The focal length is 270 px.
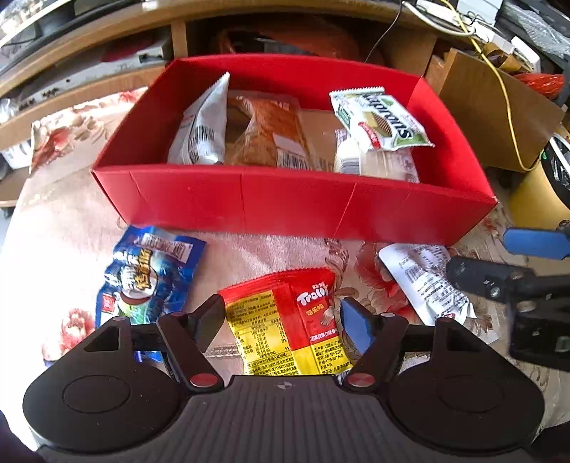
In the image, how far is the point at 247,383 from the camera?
5.9 cm

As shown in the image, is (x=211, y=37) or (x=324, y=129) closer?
(x=324, y=129)

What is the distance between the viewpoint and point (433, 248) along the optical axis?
0.20 metres

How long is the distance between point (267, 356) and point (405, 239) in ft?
0.45

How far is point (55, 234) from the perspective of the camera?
18.4cm

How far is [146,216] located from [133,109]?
0.09m

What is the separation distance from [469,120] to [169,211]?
1.701 ft

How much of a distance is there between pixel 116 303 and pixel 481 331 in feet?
0.93

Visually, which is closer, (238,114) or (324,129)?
(238,114)

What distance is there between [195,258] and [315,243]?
3.48 inches

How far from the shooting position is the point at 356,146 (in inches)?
7.63

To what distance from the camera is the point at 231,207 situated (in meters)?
0.17

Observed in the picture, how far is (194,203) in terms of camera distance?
0.541 ft

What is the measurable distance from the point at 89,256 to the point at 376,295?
0.757ft

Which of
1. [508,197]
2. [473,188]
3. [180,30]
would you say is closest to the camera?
[473,188]

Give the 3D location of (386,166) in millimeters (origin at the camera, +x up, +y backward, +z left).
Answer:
(54, -181, -75)

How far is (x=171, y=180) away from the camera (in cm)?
14.5

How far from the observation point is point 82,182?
21.7 cm

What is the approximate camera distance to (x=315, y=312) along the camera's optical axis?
0.451 feet

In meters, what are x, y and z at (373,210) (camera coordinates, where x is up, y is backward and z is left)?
(0.019, -0.165, -0.058)

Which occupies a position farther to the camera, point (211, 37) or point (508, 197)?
point (508, 197)

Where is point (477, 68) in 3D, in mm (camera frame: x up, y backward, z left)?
(281, -281, -317)

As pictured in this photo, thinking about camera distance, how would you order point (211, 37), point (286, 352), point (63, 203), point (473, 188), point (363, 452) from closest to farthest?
point (363, 452) → point (286, 352) → point (473, 188) → point (63, 203) → point (211, 37)
